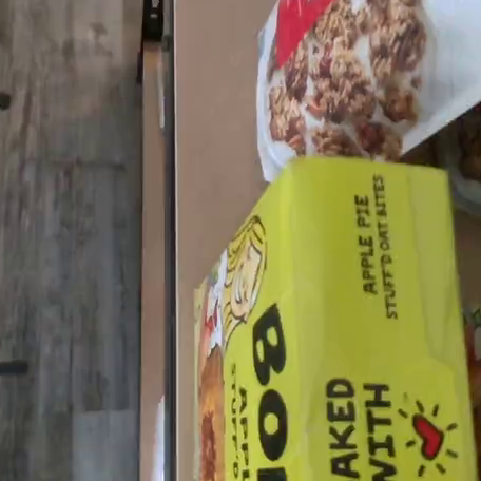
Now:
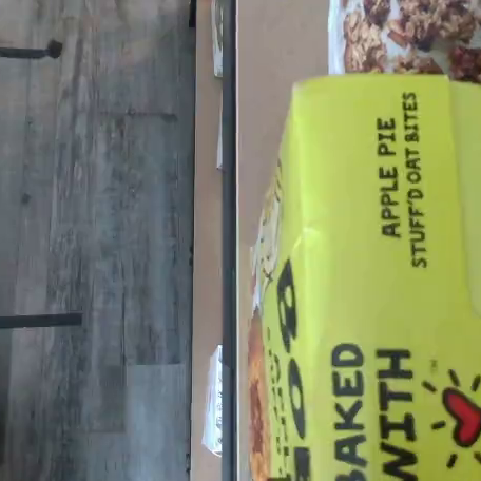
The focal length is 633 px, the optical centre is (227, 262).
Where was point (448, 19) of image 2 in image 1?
[354, 98]
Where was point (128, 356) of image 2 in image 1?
[75, 403]
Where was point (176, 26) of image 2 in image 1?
[124, 82]
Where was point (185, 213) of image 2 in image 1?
[133, 259]
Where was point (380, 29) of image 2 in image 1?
[299, 102]
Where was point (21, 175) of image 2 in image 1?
out of view
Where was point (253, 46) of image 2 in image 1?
[192, 113]
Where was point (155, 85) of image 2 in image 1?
[103, 136]
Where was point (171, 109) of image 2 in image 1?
[119, 159]
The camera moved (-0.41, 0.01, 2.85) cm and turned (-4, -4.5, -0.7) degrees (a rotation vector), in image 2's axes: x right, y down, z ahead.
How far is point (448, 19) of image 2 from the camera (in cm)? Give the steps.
Same point in image 1: (354, 98)
Lens distortion: small
Without the rotation = (354, 98) rotated by (4, 4.5, 0.7) degrees = (412, 48)
Shift in x = 412 - 448 = -36 px
Pixels from centre = 412 - 227 = 185 px
Depth = (focal length * move right - pixels from centre * move ahead) / shift = (633 * (-0.41) - 185 * 2.85) / (-36) = (-259.53 - 527.25) / (-36) = -786.78 / (-36) = 21.9 cm
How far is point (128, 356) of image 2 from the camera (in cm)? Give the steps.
Same point in image 1: (75, 403)
Lens distortion: small
Without the rotation = (75, 403) rotated by (4, 4.5, 0.7) degrees = (127, 354)
Shift in y = 354 - 356 = -2 px, too small to triangulate
Estimated depth: about 98.4 cm
